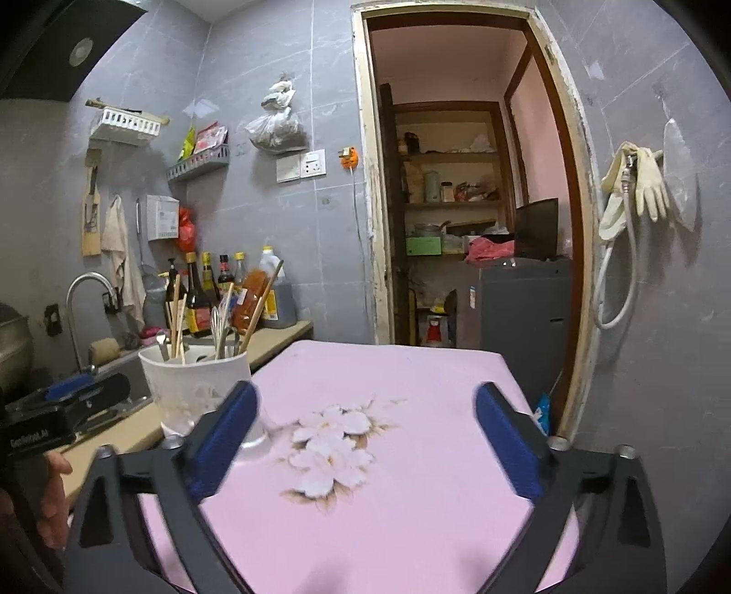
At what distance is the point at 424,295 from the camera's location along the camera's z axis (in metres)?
2.089

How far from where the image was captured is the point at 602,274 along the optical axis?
54.9cm

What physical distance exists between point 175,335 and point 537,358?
4.399ft

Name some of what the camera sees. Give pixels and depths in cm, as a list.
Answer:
- caddy (192, 384): 25.9 cm

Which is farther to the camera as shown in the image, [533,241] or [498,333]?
[533,241]

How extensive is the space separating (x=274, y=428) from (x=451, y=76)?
246.1 cm

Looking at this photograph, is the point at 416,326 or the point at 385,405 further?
the point at 416,326

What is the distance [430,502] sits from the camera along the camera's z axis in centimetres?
20.9

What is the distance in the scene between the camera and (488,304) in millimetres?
1099

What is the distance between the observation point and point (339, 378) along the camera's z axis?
47.9 centimetres

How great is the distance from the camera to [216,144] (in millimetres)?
781

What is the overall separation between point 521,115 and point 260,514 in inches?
83.18

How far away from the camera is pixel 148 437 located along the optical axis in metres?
0.289

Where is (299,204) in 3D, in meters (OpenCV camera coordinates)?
(-0.198, -0.318, 0.833)

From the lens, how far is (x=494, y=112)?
5.169 ft

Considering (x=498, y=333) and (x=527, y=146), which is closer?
(x=498, y=333)

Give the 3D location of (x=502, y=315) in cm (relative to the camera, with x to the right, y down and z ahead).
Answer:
(59.9, 4.5, 109.8)

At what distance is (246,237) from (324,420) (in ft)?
2.460
